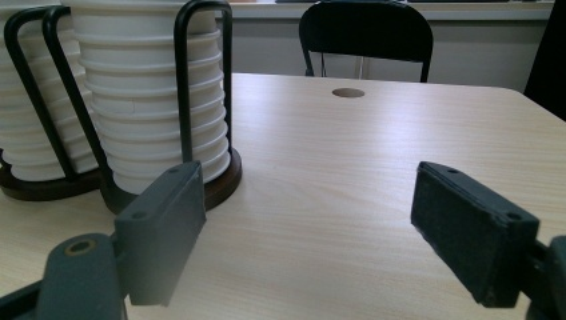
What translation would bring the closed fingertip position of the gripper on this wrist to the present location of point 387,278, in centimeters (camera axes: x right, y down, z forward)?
(4.8, 5.7, 4.3)

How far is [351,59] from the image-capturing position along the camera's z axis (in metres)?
1.487

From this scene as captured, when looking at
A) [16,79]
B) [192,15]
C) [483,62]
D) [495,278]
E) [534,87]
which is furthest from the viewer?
[483,62]

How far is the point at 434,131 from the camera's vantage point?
0.317 meters

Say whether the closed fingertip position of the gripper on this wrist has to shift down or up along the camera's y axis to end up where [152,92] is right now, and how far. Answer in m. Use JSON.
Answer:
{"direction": "up", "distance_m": 0.044}

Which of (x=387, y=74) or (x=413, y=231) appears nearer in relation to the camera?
(x=413, y=231)

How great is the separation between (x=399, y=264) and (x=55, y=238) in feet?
0.698

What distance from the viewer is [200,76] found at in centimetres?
17.9

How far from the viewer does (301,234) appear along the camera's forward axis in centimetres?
18.5

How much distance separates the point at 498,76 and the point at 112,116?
164.0 centimetres

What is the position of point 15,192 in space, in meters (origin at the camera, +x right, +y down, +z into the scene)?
(-0.202, 0.025, 0.218)

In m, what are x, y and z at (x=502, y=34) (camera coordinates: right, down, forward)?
(0.956, -0.546, 1.250)

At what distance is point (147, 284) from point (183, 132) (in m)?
0.119

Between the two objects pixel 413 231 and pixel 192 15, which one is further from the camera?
pixel 413 231

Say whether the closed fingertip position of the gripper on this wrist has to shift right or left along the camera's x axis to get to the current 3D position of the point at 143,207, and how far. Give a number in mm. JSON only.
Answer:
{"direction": "left", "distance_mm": 43}

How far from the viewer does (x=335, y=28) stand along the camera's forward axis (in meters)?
0.932

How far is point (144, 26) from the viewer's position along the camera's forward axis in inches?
5.92

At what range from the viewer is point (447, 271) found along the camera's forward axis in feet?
0.518

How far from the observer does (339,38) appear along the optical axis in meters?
0.948

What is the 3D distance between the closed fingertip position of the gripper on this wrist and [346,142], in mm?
197

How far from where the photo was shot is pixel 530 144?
0.939 ft

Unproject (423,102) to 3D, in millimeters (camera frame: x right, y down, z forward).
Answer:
(196, -80, 401)

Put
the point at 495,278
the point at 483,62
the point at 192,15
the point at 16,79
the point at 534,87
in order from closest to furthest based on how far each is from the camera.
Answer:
1. the point at 495,278
2. the point at 192,15
3. the point at 16,79
4. the point at 534,87
5. the point at 483,62

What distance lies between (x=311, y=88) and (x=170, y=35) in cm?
32.9

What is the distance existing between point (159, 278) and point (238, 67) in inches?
65.41

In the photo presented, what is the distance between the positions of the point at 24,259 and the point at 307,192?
0.600ft

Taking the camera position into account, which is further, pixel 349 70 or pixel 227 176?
pixel 349 70
